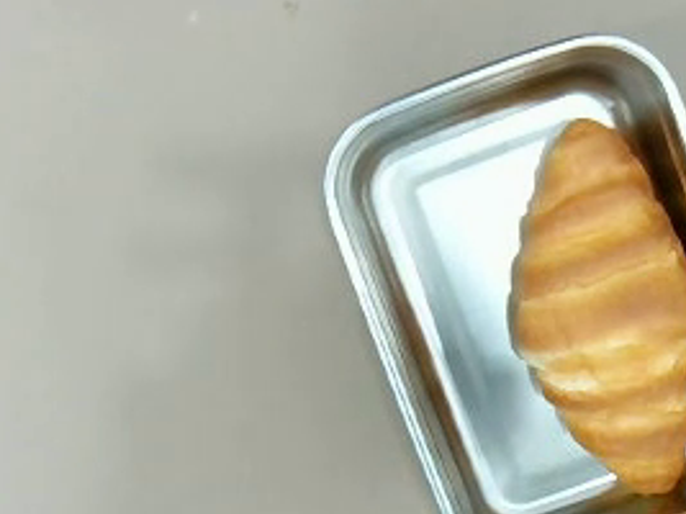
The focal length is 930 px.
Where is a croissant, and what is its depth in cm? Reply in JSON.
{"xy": [607, 299], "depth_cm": 32.8}
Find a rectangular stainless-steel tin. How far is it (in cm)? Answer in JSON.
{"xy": [430, 178], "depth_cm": 36.4}
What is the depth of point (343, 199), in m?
0.333
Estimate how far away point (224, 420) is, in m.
0.386
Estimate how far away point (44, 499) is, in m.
0.397
